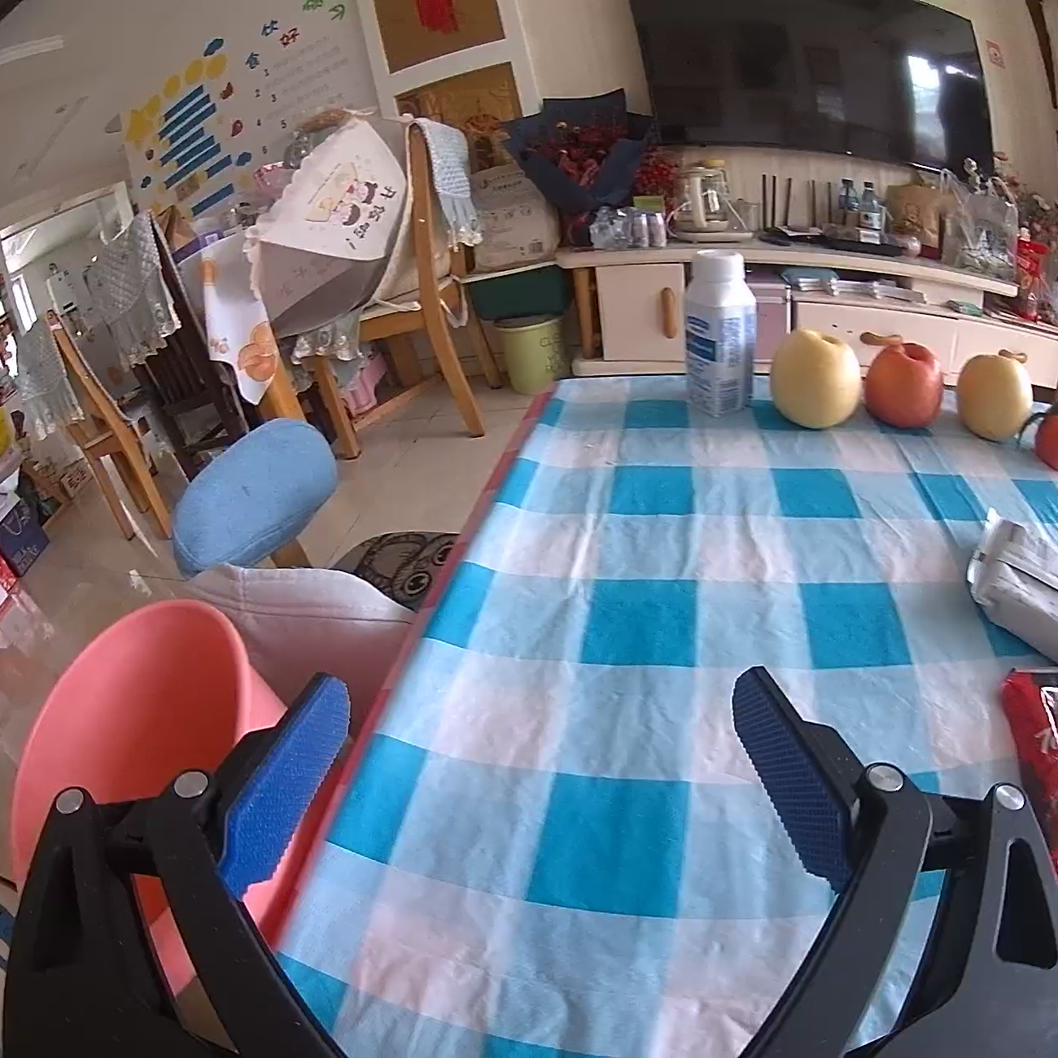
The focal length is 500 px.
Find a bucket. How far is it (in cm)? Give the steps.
Position in the image: (534, 339)
Edges: (504, 358), (564, 349)
Size in the image = √((564 − 504)² + (358 − 349)²) = 61 px
Actual size ≈ 18.8 cm
Distance from the camera = focal length × actual size ÷ size in the image = 500 × 18.8 ÷ 61 = 154.1 cm
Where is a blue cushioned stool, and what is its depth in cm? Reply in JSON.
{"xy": [249, 504], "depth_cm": 49.0}
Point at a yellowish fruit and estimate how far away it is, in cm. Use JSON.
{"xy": [815, 369], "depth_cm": 32.1}
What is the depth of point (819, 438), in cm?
34.6
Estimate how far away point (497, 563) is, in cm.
29.1
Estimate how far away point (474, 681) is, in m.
0.230
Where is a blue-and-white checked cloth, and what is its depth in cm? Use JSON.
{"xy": [557, 857], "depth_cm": 16.1}
